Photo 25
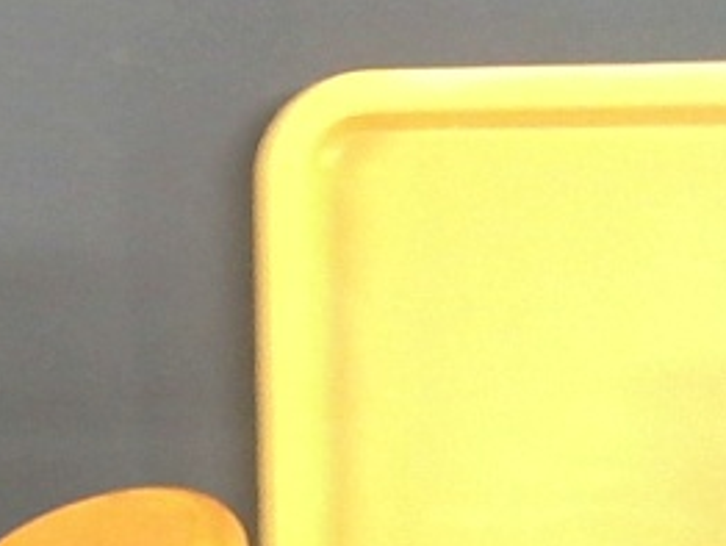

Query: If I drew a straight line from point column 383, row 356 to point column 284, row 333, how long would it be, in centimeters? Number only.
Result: 5.1
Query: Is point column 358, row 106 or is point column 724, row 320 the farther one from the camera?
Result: point column 724, row 320
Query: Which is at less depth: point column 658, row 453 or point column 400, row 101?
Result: point column 400, row 101
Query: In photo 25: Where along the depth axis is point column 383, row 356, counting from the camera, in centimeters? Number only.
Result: 42.7
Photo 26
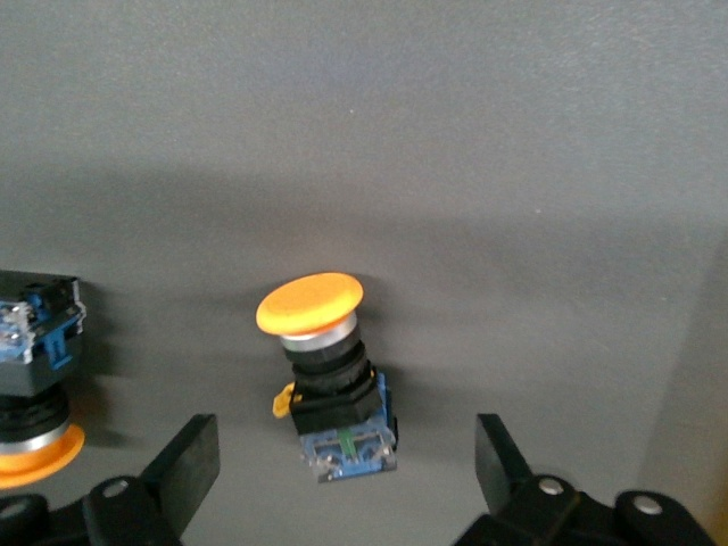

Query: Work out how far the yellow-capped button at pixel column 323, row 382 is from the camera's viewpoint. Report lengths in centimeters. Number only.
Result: 16.1
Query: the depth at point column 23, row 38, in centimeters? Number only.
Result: 15.1
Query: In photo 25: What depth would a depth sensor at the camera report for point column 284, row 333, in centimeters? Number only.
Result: 39.4
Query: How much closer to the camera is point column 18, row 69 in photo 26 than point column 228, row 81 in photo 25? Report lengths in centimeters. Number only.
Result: 24.7
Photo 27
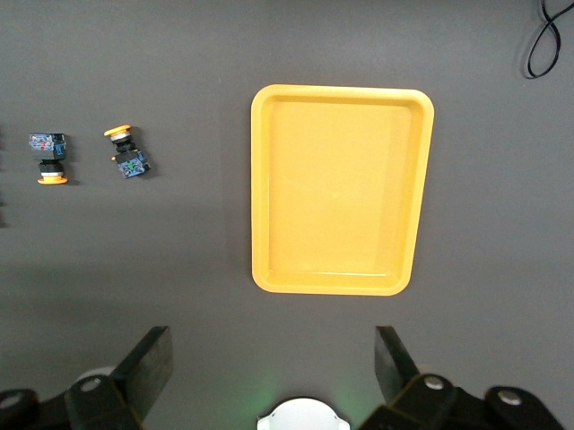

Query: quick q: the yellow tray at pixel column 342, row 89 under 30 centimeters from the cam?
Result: No
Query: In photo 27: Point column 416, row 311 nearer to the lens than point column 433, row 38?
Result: No
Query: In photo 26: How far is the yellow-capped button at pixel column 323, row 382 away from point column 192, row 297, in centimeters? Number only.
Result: 6.7
